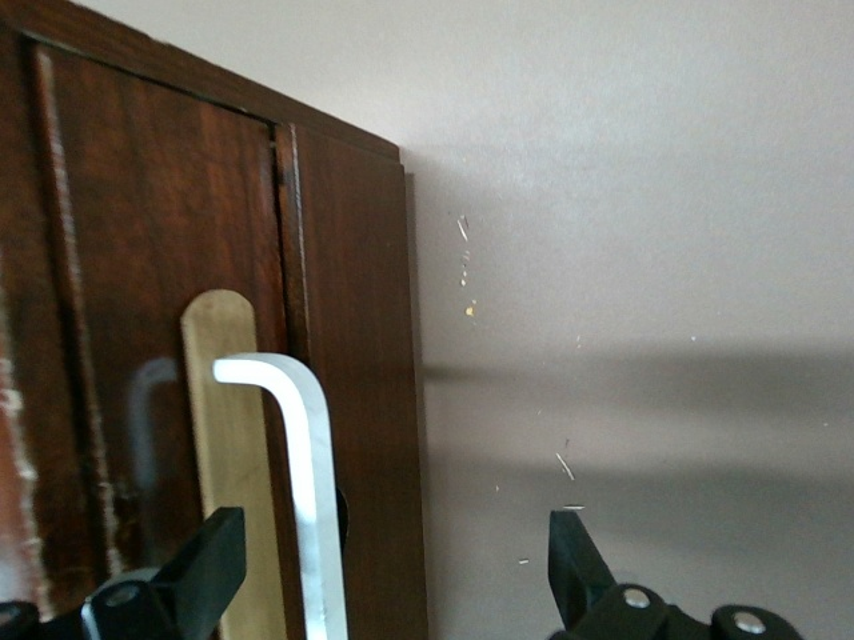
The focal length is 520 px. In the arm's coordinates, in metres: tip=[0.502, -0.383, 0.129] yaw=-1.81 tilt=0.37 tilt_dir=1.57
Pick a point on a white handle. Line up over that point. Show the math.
White handle: at (280, 374)
Spot straight below the gripper: (499, 395)
Offset right in the picture ≈ -0.029 m
Offset up in the picture ≈ 0.051 m
Picture right, in the arm's axes = (cos(yaw), sin(yaw)) = (cos(-1.81), sin(-1.81)) = (-0.237, -0.972)
Picture up, in the arm's axes = (-sin(yaw), cos(yaw)) = (0.972, -0.237)
Move = offset right * picture right + offset up * picture up = -0.029 * (-0.237, -0.972) + 0.051 * (0.972, -0.237) = (0.056, 0.016) m
Goal = tip + move = (0.502, -0.383) + (0.056, 0.016) = (0.558, -0.367) m
Distance to move = sqrt(0.056^2 + 0.016^2) = 0.058 m
Already lined up (within 0.02 m)? 0.058 >= 0.02, so no
